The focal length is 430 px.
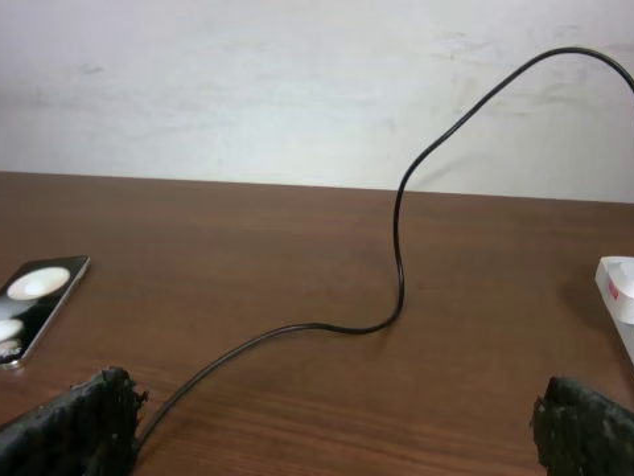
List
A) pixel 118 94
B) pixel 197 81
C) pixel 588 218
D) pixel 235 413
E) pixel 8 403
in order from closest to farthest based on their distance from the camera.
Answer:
pixel 235 413
pixel 8 403
pixel 588 218
pixel 197 81
pixel 118 94

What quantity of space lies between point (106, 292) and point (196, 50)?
359mm

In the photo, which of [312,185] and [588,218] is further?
[312,185]

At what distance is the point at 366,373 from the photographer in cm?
32.2

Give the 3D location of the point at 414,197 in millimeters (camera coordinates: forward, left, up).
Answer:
(599, -138, 57)

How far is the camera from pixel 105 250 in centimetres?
52.0

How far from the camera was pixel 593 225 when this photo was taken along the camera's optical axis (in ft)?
1.634

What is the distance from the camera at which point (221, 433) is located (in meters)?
0.287

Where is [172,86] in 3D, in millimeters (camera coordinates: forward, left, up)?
(641, 212, 223)

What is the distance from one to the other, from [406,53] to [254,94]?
0.219m

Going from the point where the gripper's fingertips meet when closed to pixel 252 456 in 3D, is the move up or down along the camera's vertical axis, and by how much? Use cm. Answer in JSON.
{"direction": "down", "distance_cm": 10.2}

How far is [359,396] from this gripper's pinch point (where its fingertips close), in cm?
22.6

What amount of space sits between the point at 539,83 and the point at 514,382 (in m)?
0.383

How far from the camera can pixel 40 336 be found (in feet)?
1.263

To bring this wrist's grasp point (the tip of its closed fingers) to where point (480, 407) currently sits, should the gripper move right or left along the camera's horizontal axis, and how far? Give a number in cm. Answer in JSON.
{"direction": "right", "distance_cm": 10.6}

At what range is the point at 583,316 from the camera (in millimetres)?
358

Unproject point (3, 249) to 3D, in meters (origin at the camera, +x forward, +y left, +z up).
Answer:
(0.540, 0.381, -0.014)

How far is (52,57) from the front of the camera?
673 mm

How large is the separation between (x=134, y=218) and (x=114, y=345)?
0.263m

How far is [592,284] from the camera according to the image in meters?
0.397

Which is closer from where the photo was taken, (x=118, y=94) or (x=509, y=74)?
(x=509, y=74)

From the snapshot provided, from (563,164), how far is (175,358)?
20.42 inches

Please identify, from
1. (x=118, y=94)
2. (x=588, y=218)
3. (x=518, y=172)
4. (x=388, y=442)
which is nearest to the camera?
(x=388, y=442)

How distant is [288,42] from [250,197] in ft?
0.716

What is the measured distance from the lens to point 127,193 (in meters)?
0.680

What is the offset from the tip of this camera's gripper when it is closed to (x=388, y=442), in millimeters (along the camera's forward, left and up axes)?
(175, -41, -95)
